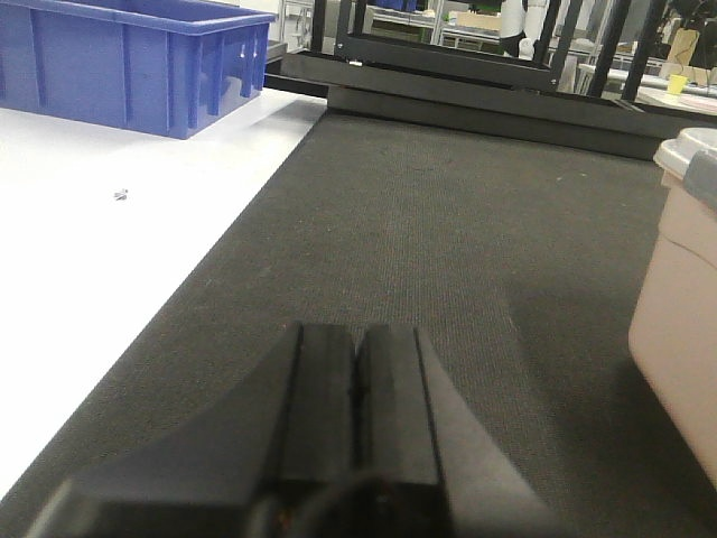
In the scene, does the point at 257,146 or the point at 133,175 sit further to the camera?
the point at 257,146

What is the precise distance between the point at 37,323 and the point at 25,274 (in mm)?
78

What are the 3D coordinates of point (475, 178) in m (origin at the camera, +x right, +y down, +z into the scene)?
(0.177, -0.089, 0.754)

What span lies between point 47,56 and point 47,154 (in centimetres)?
17.6

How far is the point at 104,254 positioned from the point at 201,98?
417 millimetres

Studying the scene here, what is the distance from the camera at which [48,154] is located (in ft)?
2.136

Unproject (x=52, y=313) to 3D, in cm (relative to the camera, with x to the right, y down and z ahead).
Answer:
(-18.9, 4.5, 35.9)

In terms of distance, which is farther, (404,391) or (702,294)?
(702,294)

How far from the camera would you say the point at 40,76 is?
0.755m

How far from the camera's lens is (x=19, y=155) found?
640 millimetres

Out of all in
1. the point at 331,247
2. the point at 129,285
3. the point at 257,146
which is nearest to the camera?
the point at 129,285

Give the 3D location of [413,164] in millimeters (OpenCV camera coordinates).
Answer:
(97, -113, 782)

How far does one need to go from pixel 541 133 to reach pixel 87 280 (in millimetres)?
844

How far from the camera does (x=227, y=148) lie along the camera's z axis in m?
0.753

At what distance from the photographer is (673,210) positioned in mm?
310

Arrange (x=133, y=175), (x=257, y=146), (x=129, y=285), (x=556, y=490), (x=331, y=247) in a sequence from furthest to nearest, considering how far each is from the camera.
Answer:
1. (x=257, y=146)
2. (x=133, y=175)
3. (x=331, y=247)
4. (x=129, y=285)
5. (x=556, y=490)

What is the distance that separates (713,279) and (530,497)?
26.6 centimetres

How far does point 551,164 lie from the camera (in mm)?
884

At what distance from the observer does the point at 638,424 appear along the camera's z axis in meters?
0.314

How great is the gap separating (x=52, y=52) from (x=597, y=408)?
0.760 meters

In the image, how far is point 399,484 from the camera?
0.225 ft

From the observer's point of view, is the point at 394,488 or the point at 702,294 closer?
the point at 394,488

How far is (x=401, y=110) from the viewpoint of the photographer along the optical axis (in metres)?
1.009
